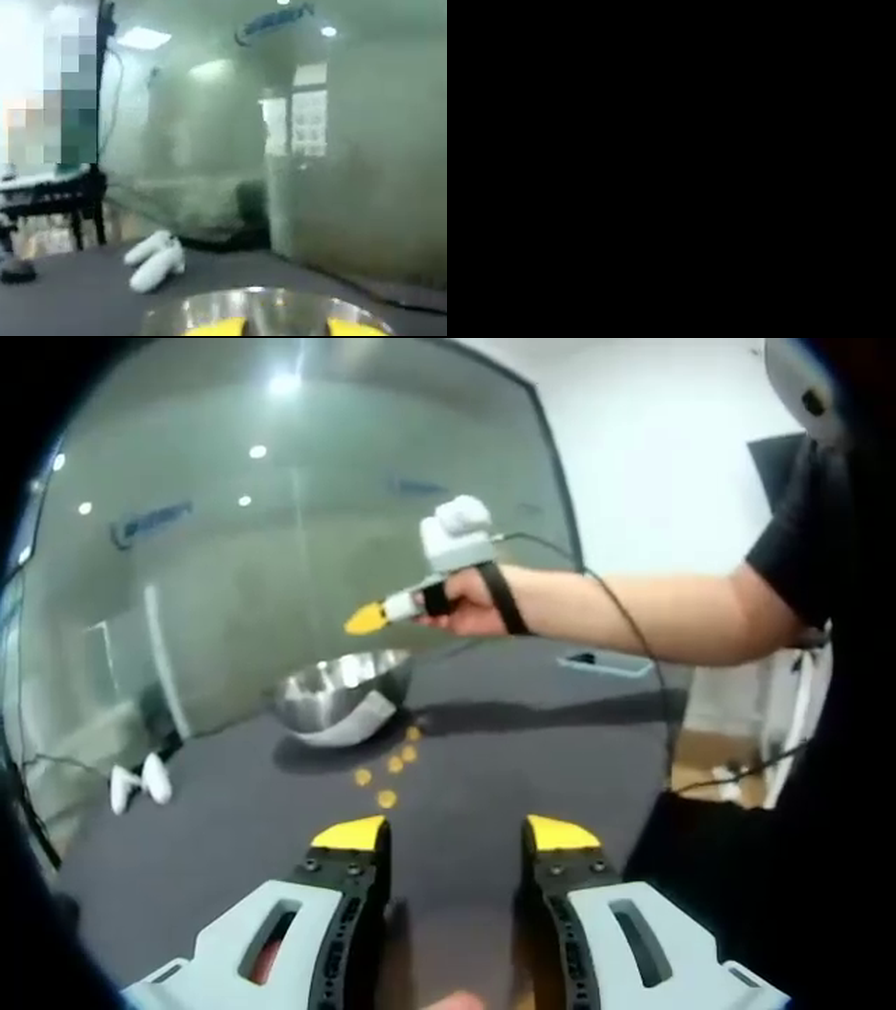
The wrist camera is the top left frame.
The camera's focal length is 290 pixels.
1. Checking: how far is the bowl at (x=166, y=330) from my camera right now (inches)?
8 inches
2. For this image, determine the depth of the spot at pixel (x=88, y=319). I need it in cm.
34 centimeters
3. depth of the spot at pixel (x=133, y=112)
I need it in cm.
122 centimeters
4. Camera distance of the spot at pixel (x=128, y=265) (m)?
0.55 meters
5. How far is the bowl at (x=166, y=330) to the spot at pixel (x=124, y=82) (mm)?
1341 millimeters
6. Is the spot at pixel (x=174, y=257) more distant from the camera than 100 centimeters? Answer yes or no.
no
